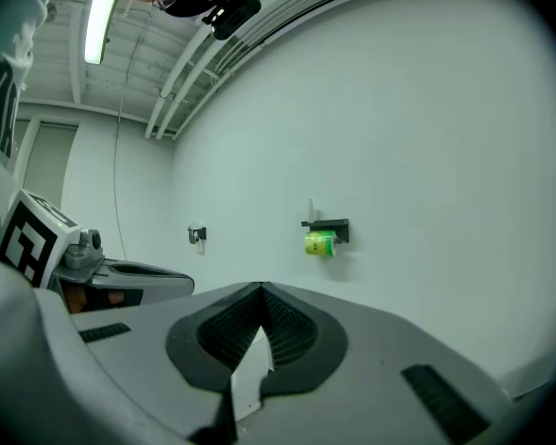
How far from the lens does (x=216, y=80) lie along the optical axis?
3.494ft

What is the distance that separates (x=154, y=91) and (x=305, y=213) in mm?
2349

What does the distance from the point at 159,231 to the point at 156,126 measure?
171.7 cm

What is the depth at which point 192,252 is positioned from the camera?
1.45 meters

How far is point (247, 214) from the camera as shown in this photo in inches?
36.68

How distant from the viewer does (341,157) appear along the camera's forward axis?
0.59 meters

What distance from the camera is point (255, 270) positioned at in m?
0.90

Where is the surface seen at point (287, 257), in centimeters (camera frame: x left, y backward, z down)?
(-4.9, -76.6, 18.1)

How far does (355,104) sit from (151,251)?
8.965 ft

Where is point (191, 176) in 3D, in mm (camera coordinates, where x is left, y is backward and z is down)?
(962, -1461, -510)

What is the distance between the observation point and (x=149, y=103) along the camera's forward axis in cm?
127.2

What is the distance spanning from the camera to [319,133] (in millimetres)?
640

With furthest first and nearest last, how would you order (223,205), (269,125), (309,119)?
(223,205) > (269,125) > (309,119)

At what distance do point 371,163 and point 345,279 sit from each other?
481mm

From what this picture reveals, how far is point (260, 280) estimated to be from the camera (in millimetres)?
877

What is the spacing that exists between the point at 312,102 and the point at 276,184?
484 millimetres

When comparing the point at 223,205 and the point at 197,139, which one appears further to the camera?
the point at 197,139

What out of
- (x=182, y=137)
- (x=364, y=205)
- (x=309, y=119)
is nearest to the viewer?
(x=364, y=205)

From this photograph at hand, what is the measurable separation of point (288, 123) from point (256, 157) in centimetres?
28.3

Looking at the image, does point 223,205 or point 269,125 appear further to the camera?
point 223,205

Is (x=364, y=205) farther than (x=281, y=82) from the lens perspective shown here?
No

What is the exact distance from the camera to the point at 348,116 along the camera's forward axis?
55.2 centimetres

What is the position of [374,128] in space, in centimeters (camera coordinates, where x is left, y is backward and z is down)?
(-40.5, -49.9, -37.8)
